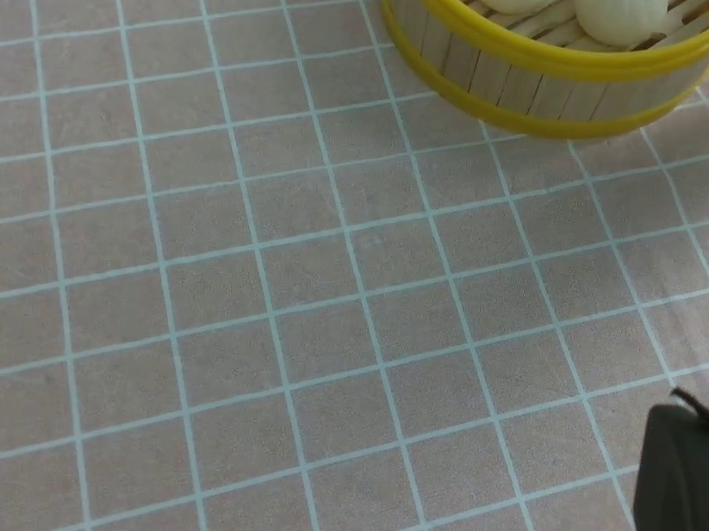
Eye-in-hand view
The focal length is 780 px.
**how far away is the basket @ x=561, y=61 from the spot at pixel x=285, y=385
(A) 0.307 metres
(B) 0.606 metres
(C) 0.219 metres
(D) 0.431 metres**
C

**What's the distance to the basket @ x=561, y=61 from the camera position?
(A) 0.402 metres
(B) 0.192 metres
(C) 0.133 metres
(D) 0.278 metres**
A

**The spot at pixel x=391, y=401 is how far from the camera?
(A) 0.646 metres
(B) 0.382 metres
(C) 1.847 metres
(D) 1.092 metres**
B

**Going by depth from the camera, is the spot at pixel x=285, y=385 the nearer one relative to the spot at pixel x=278, y=121?
(A) Yes
(B) No**
A

**From the camera, how far is the spot at pixel x=22, y=464?
(A) 0.358 metres
(B) 0.636 metres
(C) 0.201 metres
(D) 1.131 metres**
A

